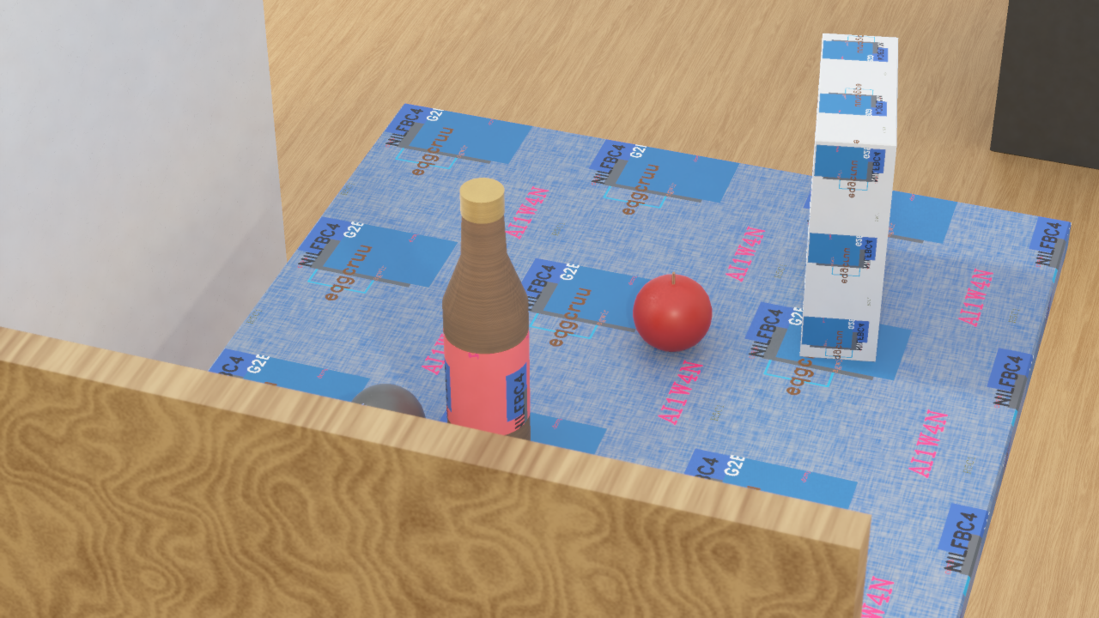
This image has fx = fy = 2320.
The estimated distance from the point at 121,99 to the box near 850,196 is 0.59 metres.
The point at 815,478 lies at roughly 1.67 metres from the camera.
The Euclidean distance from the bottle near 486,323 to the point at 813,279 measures 0.29 metres.
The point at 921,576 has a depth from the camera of 1.59 metres.
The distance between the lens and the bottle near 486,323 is 1.59 metres.
